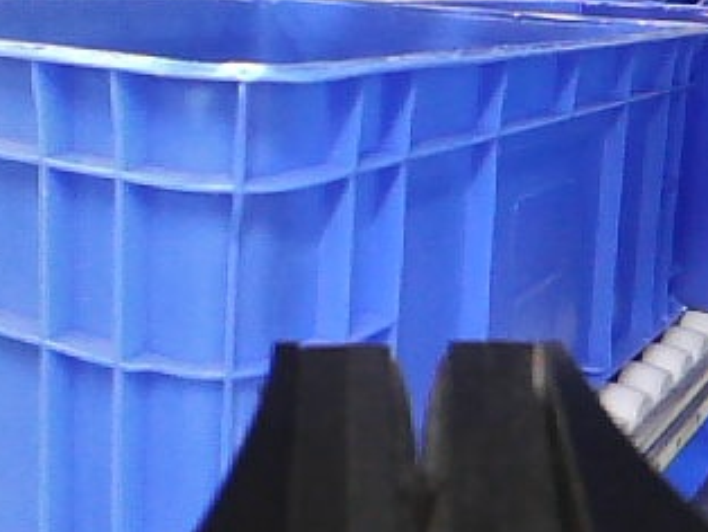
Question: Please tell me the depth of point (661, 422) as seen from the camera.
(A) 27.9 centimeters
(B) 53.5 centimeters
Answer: B

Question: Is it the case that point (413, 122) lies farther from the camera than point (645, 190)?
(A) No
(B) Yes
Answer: A

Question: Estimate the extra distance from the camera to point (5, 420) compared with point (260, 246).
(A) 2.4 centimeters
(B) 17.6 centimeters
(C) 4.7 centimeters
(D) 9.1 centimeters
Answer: C

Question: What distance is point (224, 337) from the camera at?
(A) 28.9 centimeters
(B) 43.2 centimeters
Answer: A

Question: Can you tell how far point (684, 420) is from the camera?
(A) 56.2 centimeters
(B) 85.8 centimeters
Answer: A

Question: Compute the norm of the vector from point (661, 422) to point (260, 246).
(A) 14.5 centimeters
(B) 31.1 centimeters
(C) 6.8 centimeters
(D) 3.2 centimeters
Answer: B

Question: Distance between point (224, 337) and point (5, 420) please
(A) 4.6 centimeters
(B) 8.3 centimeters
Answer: B

